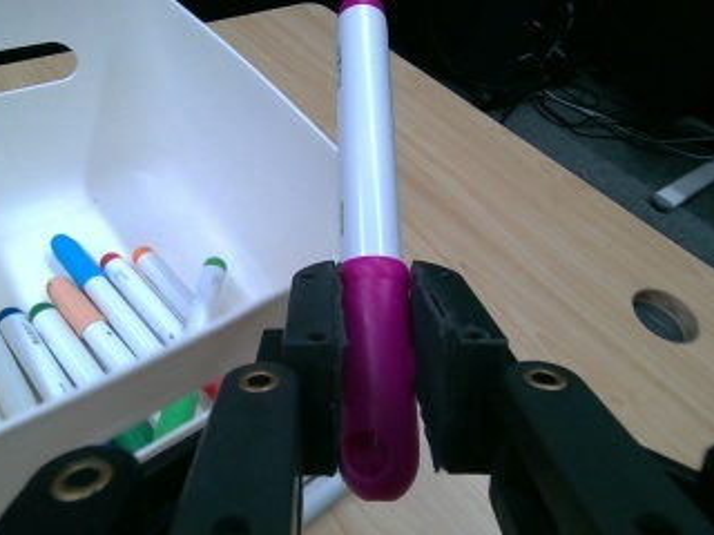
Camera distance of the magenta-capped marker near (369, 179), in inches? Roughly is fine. 5in
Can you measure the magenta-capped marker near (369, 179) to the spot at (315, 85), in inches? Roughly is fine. 17in
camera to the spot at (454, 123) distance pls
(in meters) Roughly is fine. 0.50m
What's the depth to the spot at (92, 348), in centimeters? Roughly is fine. 26cm
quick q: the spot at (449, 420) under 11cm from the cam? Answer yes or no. yes
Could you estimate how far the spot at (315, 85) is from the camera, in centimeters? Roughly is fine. 51cm
